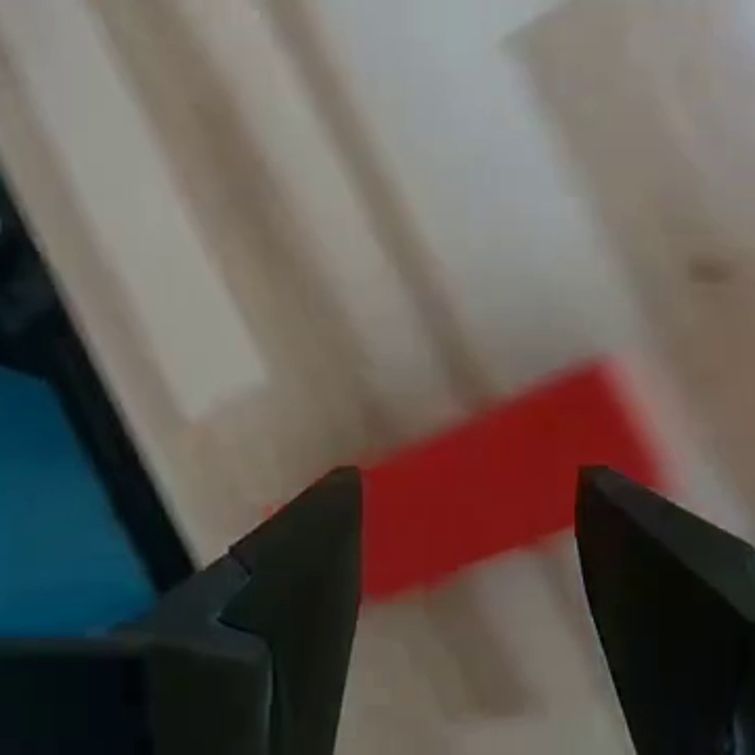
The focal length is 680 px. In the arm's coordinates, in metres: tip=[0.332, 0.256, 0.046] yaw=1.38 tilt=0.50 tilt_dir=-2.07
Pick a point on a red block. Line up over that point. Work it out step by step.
Red block: pixel (470, 493)
Where the gripper would land: (531, 440)
Gap right in the image ≈ -0.012 m
Gap up in the image ≈ -0.013 m
Image right, in the arm's axes = (cos(yaw), sin(yaw)) = (cos(1.38), sin(1.38)) = (0.190, 0.982)
Image up, in the arm's axes = (-sin(yaw), cos(yaw)) = (-0.982, 0.190)
Move = gap right × image right + gap up × image up = -0.012 × (0.190, 0.982) + (-0.013) × (-0.982, 0.190) = (0.010, -0.014) m
Target = tip + move = (0.332, 0.256) + (0.010, -0.014) = (0.342, 0.242) m
Distance to move = √(0.010² + (-0.014)²) = 0.017 m
Already lined up (within 0.02 m)? 0.017 < 0.02, so yes
